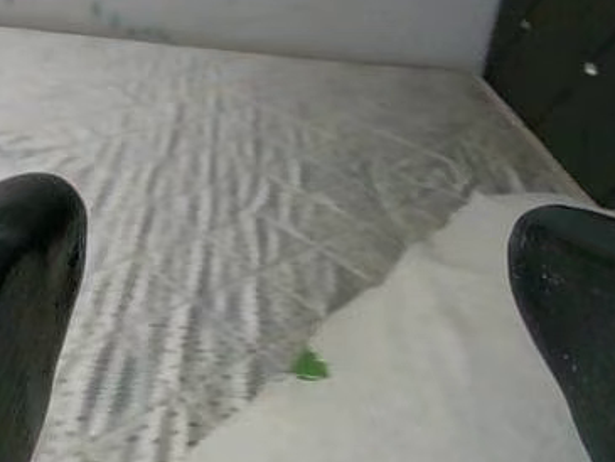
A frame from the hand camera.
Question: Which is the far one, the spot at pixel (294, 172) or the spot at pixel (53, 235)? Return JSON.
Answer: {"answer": "spot at pixel (294, 172)"}

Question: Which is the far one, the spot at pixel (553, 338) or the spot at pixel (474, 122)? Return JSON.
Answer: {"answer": "spot at pixel (474, 122)"}

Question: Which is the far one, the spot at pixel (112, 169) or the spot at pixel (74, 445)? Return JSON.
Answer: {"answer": "spot at pixel (112, 169)"}

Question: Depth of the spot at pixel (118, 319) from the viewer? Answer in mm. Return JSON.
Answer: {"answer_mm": 679}

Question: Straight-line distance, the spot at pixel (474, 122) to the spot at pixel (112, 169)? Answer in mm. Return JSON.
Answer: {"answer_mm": 672}

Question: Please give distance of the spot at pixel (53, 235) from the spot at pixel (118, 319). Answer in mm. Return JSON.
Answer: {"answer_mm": 620}

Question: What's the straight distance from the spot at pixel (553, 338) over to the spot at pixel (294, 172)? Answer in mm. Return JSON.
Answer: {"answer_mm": 912}

